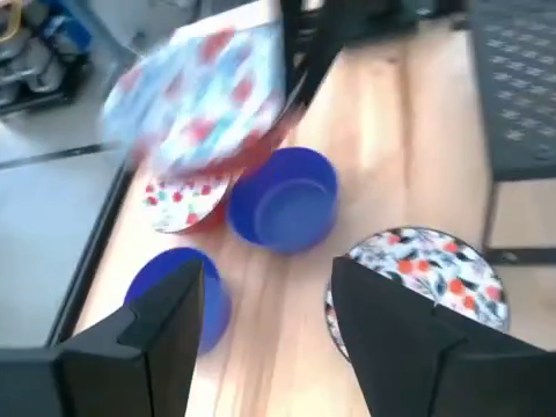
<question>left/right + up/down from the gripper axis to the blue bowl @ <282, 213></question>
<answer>right by 39 millimeters / down by 90 millimeters</answer>
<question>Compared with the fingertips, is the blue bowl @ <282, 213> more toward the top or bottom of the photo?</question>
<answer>top</answer>
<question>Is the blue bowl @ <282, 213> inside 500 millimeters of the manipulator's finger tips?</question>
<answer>yep</answer>
